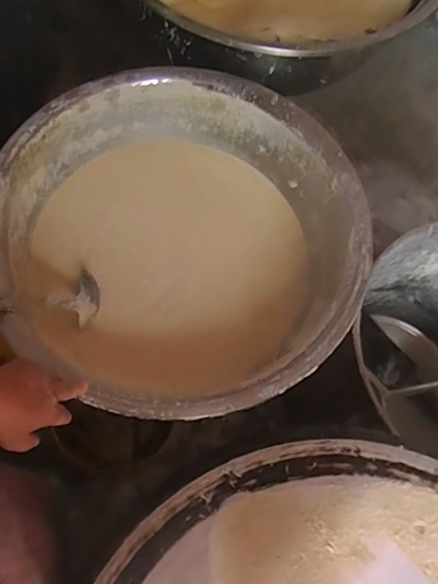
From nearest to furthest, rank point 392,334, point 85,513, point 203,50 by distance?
point 203,50, point 85,513, point 392,334

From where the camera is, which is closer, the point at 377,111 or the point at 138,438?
the point at 138,438

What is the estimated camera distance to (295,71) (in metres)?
0.844

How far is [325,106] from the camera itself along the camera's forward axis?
59.42 inches

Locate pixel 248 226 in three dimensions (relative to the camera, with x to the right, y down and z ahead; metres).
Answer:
(0.053, -0.122, 0.895)

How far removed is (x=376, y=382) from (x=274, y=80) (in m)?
0.789

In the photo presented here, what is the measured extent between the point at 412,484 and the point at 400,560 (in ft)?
0.364

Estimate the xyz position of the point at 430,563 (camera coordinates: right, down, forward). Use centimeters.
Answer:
(21.6, 27.9, 51.8)

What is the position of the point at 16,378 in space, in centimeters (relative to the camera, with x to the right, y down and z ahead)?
(-19.8, 8.4, 45.0)

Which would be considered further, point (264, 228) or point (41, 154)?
point (264, 228)

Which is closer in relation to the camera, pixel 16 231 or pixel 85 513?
pixel 16 231

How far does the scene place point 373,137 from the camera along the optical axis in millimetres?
1582

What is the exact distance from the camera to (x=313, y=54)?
79.6 centimetres

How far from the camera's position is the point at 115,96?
76.9 cm

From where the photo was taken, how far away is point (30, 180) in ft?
2.411

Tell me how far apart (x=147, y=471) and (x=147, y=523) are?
0.470 metres

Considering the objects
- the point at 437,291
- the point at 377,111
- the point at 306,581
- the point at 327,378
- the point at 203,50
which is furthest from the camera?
the point at 377,111

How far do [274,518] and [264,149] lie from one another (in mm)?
581

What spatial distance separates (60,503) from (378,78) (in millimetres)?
1600

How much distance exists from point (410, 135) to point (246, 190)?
1021 millimetres

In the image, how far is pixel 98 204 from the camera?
0.898 metres

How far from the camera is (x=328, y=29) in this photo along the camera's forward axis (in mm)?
855

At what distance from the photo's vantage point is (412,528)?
529mm
